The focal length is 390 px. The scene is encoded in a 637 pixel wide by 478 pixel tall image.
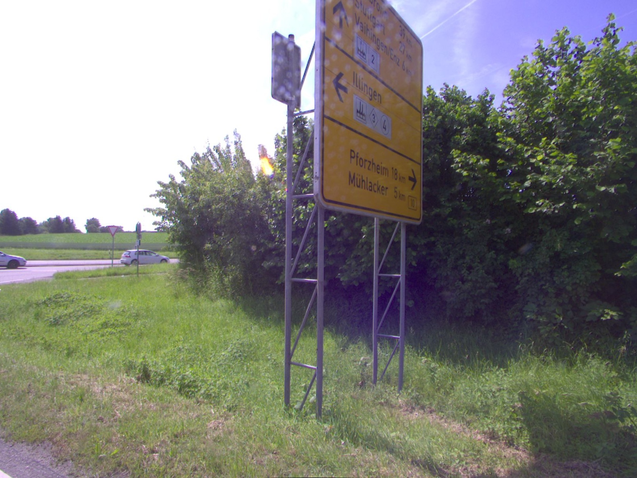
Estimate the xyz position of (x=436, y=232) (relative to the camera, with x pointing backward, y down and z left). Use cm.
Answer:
(-808, -12, -241)

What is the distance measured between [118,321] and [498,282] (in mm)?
8133

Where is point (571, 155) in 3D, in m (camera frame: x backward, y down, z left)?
(-6.67, -1.35, -4.24)

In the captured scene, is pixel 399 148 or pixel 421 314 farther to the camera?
pixel 421 314

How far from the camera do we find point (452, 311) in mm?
7106

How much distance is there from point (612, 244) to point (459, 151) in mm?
2761

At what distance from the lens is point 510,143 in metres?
6.77

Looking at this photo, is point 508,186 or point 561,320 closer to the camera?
point 561,320

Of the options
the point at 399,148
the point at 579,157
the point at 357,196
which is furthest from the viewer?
the point at 579,157

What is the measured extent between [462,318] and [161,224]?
1162cm

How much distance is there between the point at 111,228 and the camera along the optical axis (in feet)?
85.8

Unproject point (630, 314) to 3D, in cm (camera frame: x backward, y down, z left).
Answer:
(-648, 120, -510)

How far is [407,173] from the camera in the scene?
17.4ft

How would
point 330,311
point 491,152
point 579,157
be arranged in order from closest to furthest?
1. point 579,157
2. point 491,152
3. point 330,311

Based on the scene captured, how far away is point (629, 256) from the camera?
630 cm

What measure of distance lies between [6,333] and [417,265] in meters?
8.02

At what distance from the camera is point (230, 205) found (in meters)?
11.1

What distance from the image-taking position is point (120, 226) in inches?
1019

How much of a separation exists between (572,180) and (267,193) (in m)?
6.27

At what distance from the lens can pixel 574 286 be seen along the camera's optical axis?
6.24m

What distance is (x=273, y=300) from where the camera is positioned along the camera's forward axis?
10.2 m

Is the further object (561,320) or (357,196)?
(561,320)

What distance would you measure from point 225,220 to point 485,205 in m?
7.17
